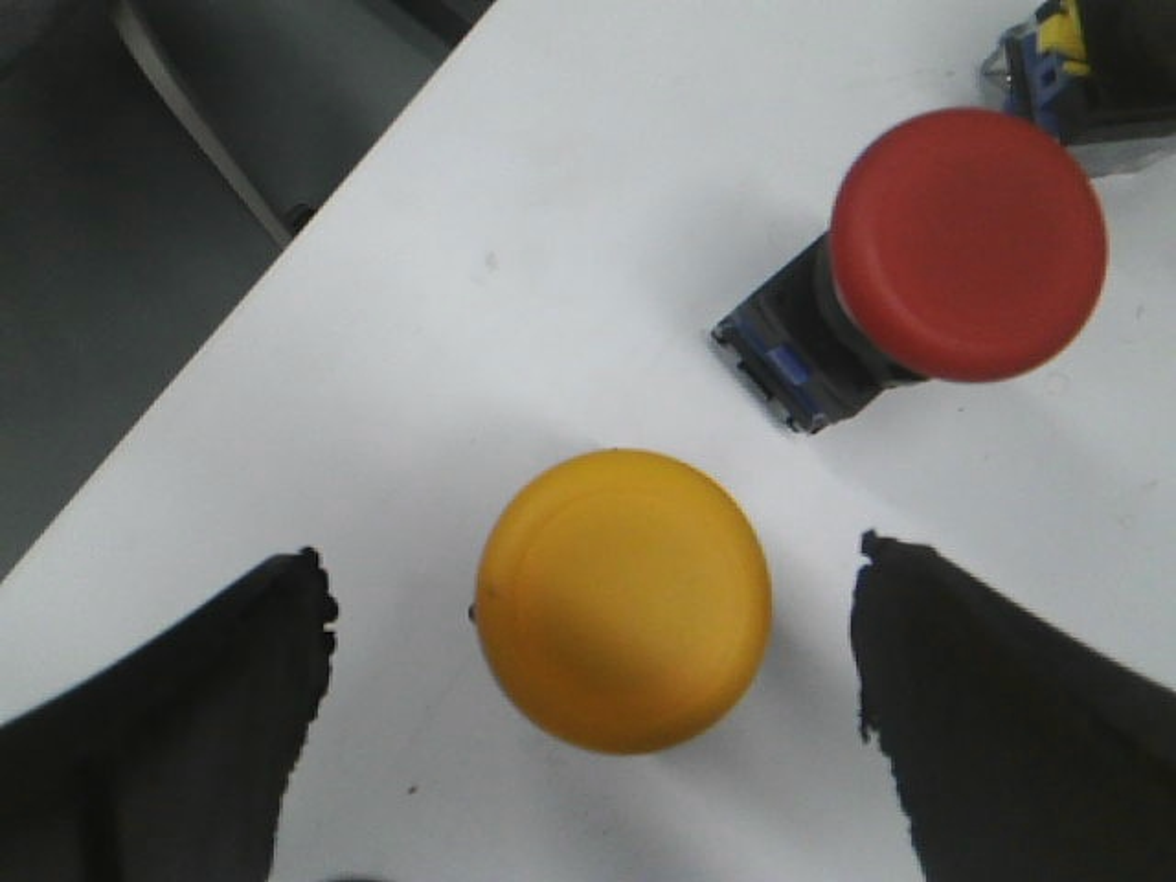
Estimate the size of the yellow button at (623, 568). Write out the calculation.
Real size ≈ 3.8 cm
Edge pixels: (623, 451), (623, 752)
Size in pixels = 752 - 451 = 301 px
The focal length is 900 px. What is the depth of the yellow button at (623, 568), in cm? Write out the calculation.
Depth = focal length × real size / size in pixels = 900 × 3.8 / 301 = 11.4 cm
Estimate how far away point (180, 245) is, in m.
1.059
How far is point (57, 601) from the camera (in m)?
0.181
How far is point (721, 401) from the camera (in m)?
0.199
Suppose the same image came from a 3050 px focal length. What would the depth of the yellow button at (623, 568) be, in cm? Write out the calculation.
Depth = focal length × real size / size in pixels = 3050 × 3.8 / 301 = 38.5 cm
